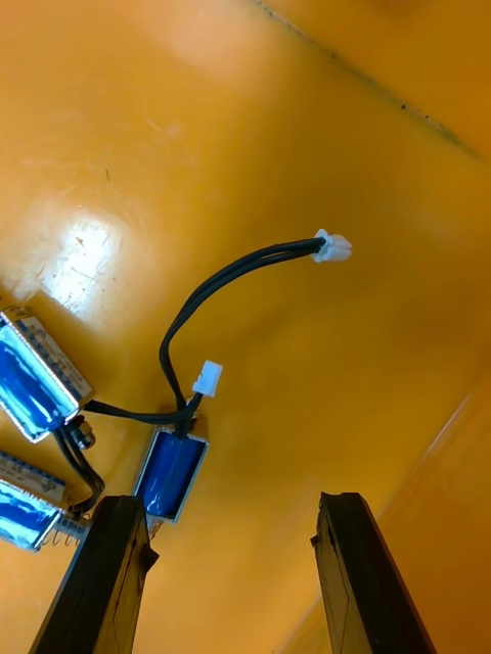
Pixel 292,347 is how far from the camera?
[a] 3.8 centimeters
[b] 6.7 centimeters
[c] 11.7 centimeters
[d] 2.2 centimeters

c

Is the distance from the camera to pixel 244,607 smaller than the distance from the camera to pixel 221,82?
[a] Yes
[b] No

b

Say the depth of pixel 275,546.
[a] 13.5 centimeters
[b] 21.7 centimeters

a

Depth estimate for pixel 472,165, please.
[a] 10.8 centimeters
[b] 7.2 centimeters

a

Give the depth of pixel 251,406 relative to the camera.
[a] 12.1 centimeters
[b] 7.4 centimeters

a

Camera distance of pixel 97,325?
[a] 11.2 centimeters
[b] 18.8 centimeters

a

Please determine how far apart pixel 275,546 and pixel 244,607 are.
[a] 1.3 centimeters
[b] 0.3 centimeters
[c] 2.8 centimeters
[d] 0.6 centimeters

c

